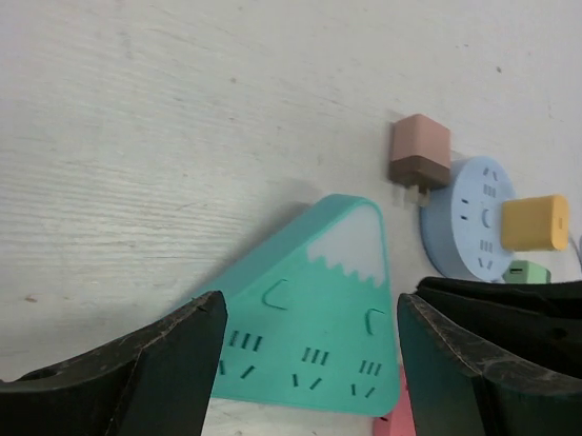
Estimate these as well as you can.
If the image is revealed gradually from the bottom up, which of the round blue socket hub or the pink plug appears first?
The pink plug.

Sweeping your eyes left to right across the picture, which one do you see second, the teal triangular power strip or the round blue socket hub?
The round blue socket hub.

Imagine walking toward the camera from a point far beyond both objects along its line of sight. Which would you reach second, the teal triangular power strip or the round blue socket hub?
The teal triangular power strip.

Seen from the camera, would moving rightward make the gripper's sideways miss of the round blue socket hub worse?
No.

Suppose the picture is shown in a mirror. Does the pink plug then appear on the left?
Yes.

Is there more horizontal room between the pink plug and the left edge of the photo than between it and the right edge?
Yes.

